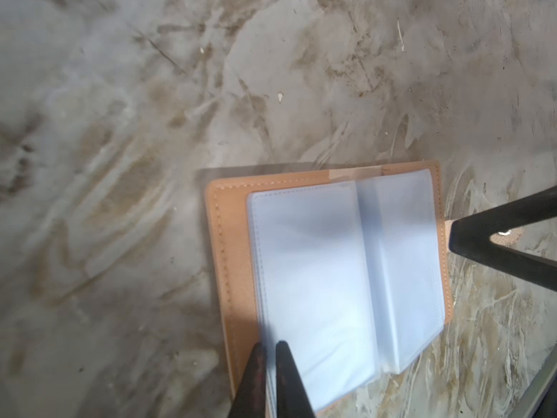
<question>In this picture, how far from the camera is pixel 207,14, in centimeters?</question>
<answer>9.6 centimeters.</answer>
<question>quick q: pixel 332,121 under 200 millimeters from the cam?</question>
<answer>Yep.</answer>
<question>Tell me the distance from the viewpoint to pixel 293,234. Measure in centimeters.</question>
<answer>10.2 centimeters.</answer>
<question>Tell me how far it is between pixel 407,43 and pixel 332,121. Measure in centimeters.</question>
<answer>9.2 centimeters.</answer>
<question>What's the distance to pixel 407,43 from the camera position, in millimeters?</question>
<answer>167 millimeters.</answer>
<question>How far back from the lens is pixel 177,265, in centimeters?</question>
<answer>8.4 centimeters.</answer>
